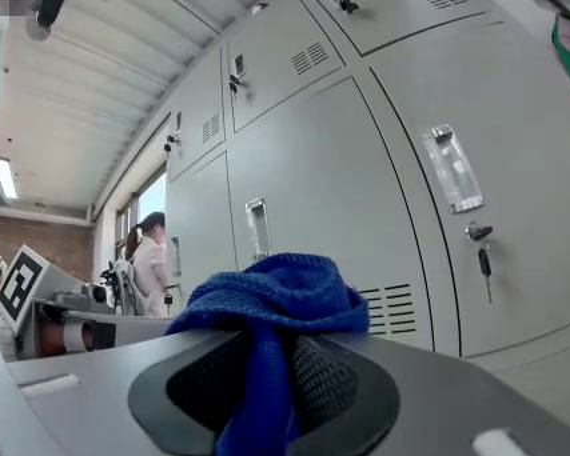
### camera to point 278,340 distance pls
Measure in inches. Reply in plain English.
From the viewpoint of this photo, point 278,340 is 3.7 inches away.

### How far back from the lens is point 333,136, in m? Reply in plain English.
Measured from the camera, point 333,136 is 0.288 meters away.

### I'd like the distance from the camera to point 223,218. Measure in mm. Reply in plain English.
The range from the camera to point 223,218 is 402 millimeters.

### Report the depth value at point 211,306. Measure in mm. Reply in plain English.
Along the camera's viewing axis, point 211,306 is 90 millimeters out.

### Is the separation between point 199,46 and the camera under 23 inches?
no

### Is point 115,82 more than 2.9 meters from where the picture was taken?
no

